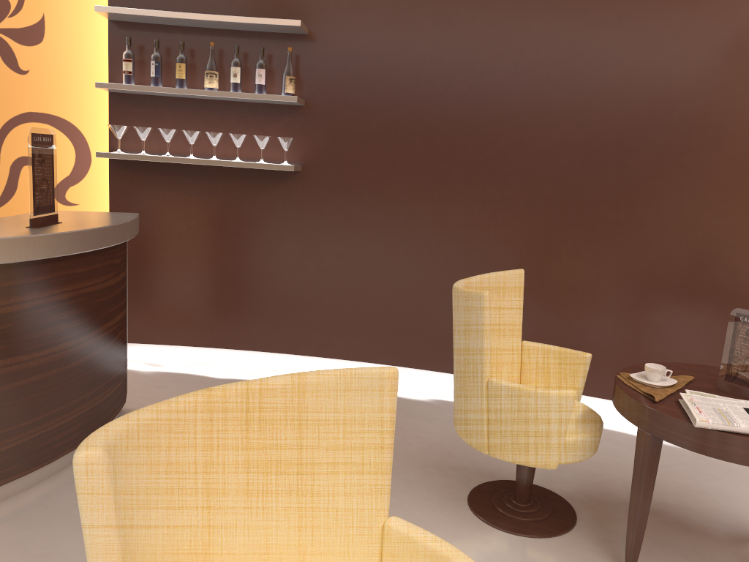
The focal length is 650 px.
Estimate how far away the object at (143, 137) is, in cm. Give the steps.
Edges: (143, 127), (141, 154)
Actual size ≈ 17.6 cm
Apparent size = √((143 - 141)² + (154 - 127)²) = 27 px
Depth = focal length × actual size / apparent size = 650 × 17.6 / 27 = 423.7 cm
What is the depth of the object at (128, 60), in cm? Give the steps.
Edges: (127, 36), (129, 84)
Actual size ≈ 30.0 cm
Apparent size = √((129 - 127)² + (84 - 36)²) = 48 px
Depth = focal length × actual size / apparent size = 650 × 30.0 / 48 = 406.2 cm
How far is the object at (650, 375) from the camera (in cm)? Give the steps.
Edges: (630, 374), (672, 385)
Actual size ≈ 17.5 cm
Apparent size = √((672 - 630)² + (385 - 374)²) = 43 px
Depth = focal length × actual size / apparent size = 650 × 17.5 / 43 = 264.5 cm
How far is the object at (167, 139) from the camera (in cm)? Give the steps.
Edges: (168, 129), (166, 156)
Actual size ≈ 17.5 cm
Apparent size = √((168 - 166)² + (156 - 129)²) = 27 px
Depth = focal length × actual size / apparent size = 650 × 17.5 / 27 = 421.3 cm
